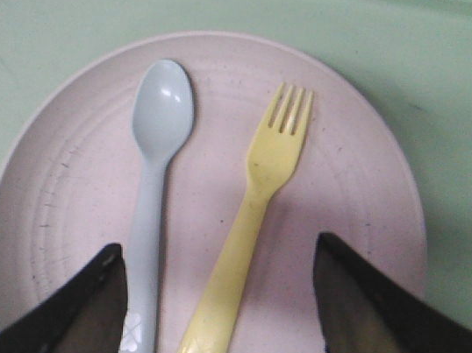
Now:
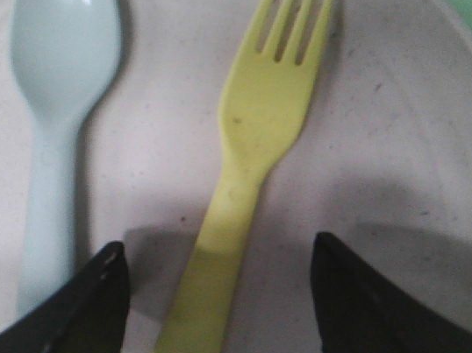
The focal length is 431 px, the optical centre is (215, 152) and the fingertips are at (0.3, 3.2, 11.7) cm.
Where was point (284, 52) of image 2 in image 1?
[285, 127]
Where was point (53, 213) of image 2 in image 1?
[149, 211]
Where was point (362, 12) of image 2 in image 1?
[329, 108]
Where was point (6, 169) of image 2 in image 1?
[122, 187]
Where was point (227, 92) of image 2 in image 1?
[251, 148]
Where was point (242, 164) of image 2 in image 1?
[258, 188]
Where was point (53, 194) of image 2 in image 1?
[150, 200]
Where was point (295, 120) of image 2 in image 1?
[290, 166]
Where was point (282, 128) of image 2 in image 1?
[283, 170]
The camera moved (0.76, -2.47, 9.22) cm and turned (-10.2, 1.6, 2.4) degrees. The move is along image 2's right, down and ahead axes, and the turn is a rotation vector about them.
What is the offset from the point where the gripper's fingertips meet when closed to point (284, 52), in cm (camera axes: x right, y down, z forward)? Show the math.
Same point in image 1: (285, 127)
Lens distortion: small, but the point shifts too little to triangulate reliably
Estimated depth ≈ 12.5 cm
Right of the camera = (x - centre x) × depth / focal length = (284 - 215) × 12.5 / 431 = 2.0 cm
Down from the camera = (y - centre y) × depth / focal length = (52 - 152) × 12.5 / 431 = -2.9 cm
Offset = (right, down, depth) - fingertips = (2.0, -2.9, 12.5) - (0.3, 3.2, 11.7) = (1.7, -6.1, 0.8) cm
Between the fingers? no
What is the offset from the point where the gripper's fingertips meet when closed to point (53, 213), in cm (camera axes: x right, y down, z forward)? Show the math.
Same point in image 1: (149, 211)
Lens distortion: small
Without the rotation = (149, 211) rotated by (10.2, -1.6, -2.4) degrees = (138, 137)
Parallax in x = 138 - 53 = 85 px
Pixels from centre = 138 - 215 = -77 px
Depth = (focal length × move right - pixels from centre × move ahead) / parallax = (431 × 0.76 - (-77) × 9.22) / 85 = (327.56 - (-709.94)) / 85 = 1037.5 / 85 = 12.2 cm
Right of the camera = (x - centre x) × depth / focal length = (53 - 215) × 12.2 / 431 = -4.6 cm
Down from the camera = (y - centre y) × depth / focal length = (213 - 152) × 12.2 / 431 = 1.7 cm
Offset = (right, down, depth) - fingertips = (-4.6, 1.7, 12.2) - (0.3, 3.2, 11.7) = (-4.9, -1.5, 0.5) cm
Between the fingers? maybe
